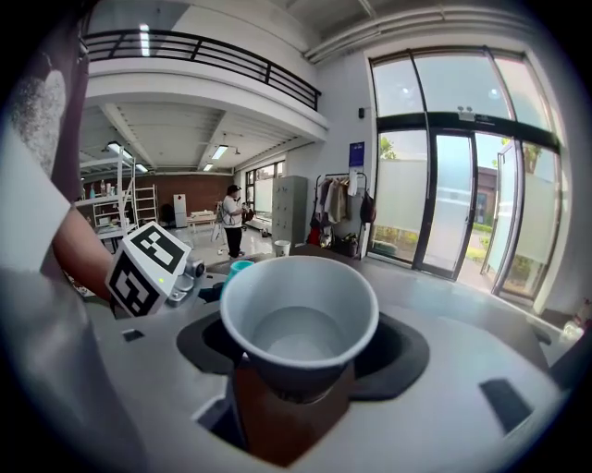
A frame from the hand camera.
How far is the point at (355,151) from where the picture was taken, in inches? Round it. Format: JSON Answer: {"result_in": 87}
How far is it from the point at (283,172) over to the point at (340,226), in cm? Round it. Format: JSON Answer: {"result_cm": 233}
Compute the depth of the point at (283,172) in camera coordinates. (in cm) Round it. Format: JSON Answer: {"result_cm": 380}
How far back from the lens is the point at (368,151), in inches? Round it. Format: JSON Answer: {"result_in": 81}
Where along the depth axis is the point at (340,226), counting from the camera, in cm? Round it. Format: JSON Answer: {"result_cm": 264}
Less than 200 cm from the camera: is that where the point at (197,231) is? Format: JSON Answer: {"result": false}
